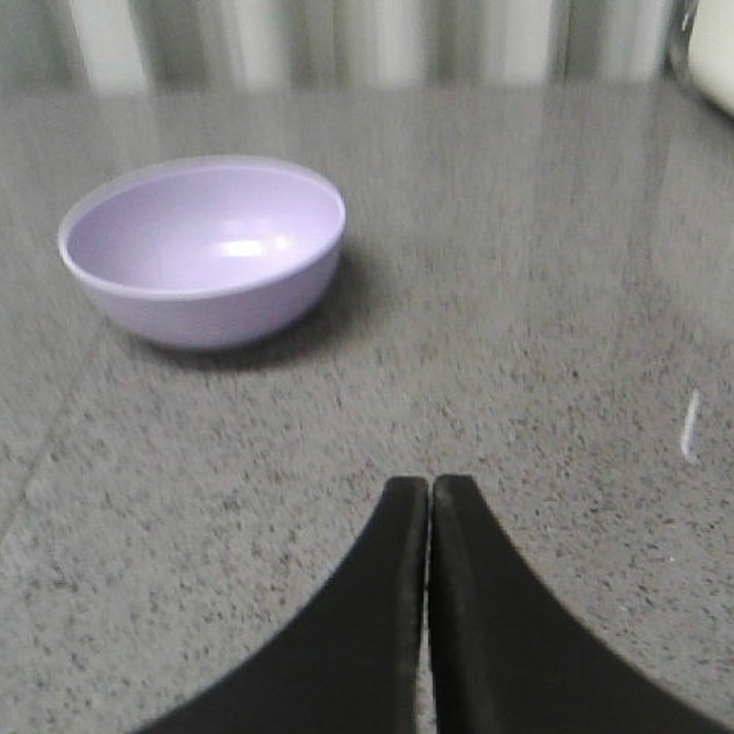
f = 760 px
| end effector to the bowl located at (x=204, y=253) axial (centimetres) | 30.2 |
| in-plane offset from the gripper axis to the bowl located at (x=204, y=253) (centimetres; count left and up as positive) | +12.0, -3.2 |
